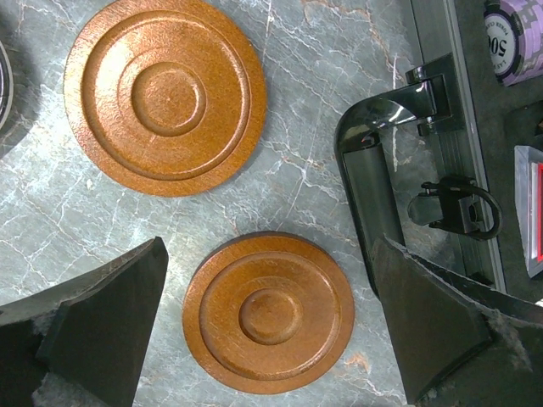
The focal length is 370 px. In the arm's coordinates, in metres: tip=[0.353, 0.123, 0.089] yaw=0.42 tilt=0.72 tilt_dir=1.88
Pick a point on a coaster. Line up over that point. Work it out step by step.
Coaster: pixel (268, 307)
Going straight down, the gripper lands at: (258, 210)
Error right in the picture ≈ 0.005 m
Error up in the picture ≈ -0.062 m
Picture right, in the arm's axes = (cos(yaw), sin(yaw)) = (cos(0.42), sin(0.42)) = (0.913, 0.408)
Picture up, in the arm's axes = (-sin(yaw), cos(yaw)) = (-0.408, 0.913)
Move = error right · picture right + error up · picture up = 0.005 · (0.913, 0.408) + (-0.062) · (-0.408, 0.913) = (0.030, -0.055) m
New position = tip + move = (0.353, 0.123) + (0.030, -0.055) = (0.383, 0.068) m
Distance to move = √(0.030² + (-0.055)²) = 0.063 m
Lined up already (within 0.02 m)? 0.063 ≥ 0.02, so no
